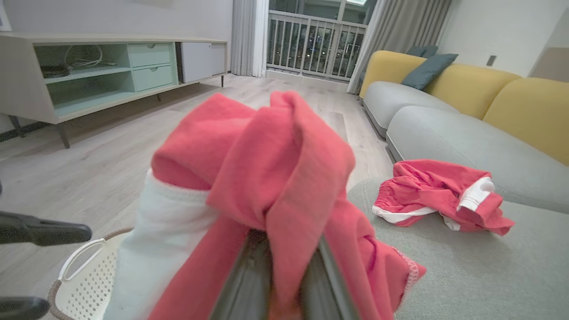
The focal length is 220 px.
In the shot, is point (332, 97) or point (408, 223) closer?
point (408, 223)

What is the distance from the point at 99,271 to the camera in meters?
0.516

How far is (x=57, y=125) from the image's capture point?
107.1 centimetres

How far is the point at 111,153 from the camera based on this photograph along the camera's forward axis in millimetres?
1172

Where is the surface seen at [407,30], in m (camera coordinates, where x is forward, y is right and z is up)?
(3.428, 1.943, 2.060)

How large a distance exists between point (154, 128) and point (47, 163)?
23.63 inches

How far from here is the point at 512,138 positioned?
1024 millimetres

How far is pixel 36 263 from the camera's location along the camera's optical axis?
60.5 centimetres

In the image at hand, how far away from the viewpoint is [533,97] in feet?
3.957

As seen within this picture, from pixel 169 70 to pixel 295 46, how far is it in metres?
2.973

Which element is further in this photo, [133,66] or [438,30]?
[438,30]

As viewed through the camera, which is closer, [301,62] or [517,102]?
[517,102]

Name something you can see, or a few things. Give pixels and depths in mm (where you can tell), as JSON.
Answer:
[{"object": "jersey", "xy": [276, 169]}, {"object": "low cabinet", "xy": [111, 76]}, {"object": "yellow-backed sofa", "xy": [489, 98], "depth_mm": 1540}]

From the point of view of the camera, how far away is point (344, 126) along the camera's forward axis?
84.21 inches

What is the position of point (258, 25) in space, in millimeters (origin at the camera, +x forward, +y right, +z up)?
(3664, -419, 2270)

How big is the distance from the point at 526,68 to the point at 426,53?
63.04 inches

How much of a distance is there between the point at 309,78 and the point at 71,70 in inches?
137.83

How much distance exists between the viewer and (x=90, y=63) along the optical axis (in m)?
1.325
